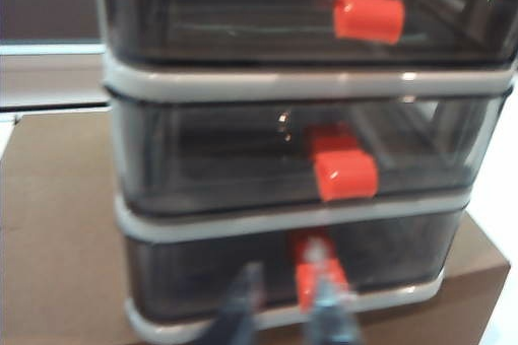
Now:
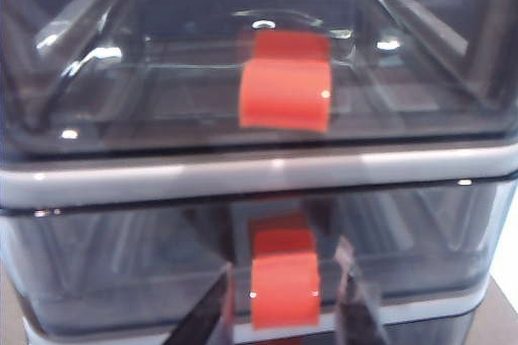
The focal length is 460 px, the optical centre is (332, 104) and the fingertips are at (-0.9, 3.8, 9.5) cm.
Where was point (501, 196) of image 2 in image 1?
[491, 111]
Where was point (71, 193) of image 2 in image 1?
[200, 91]
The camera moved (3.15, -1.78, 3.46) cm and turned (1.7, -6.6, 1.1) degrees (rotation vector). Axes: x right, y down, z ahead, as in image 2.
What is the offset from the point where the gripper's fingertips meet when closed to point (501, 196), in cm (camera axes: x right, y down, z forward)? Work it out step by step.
In image 1: (491, 111)
Lens distortion: small
With the camera's turn undone = (491, 111) rotated by (-1.7, 6.6, -1.1) degrees = (553, 122)
Shift in y = 122 - 196 = -74 px
Pixels from centre = 122 - 104 = 18 px
Depth = (focal length · move down - pixels from centre · move ahead) / shift = (460 · (-1.78) - 18 · 3.46) / (-74) = (-818.8 - 62.28) / (-74) = -881.08 / (-74) = 11.9 cm
Right of the camera = (x - centre x) · depth / focal length = (501 - 332) · 11.9 / 460 = 4.4 cm
Down from the camera = (y - centre y) · depth / focal length = (196 - 104) · 11.9 / 460 = 2.4 cm
From the fingertips = (right, down, depth) - fingertips = (4.4, 2.4, 11.9) - (-0.9, 3.8, 9.5) = (5.3, -1.4, 2.4) cm
Between the fingers? no
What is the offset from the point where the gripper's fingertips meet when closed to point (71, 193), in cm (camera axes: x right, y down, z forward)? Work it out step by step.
In image 1: (200, 91)
Lens distortion: small
With the camera's turn undone = (200, 91) rotated by (-1.7, 6.6, -1.1) degrees = (256, 107)
Shift in x = 256 - 71 = 185 px
Pixels from centre = 256 - 332 = -76 px
Depth = (focal length · move right - pixels from centre · move ahead) / shift = (460 · 3.15 - (-76) · 3.46) / 185 = (1449 - (-262.96)) / 185 = 1711.96 / 185 = 9.3 cm
Right of the camera = (x - centre x) · depth / focal length = (71 - 332) · 9.3 / 460 = -5.3 cm
Down from the camera = (y - centre y) · depth / focal length = (193 - 104) · 9.3 / 460 = 1.8 cm
From the fingertips = (right, down, depth) - fingertips = (-5.3, 1.8, 9.3) - (-0.9, 3.8, 9.5) = (-4.4, -2.0, -0.2) cm
Between the fingers? maybe
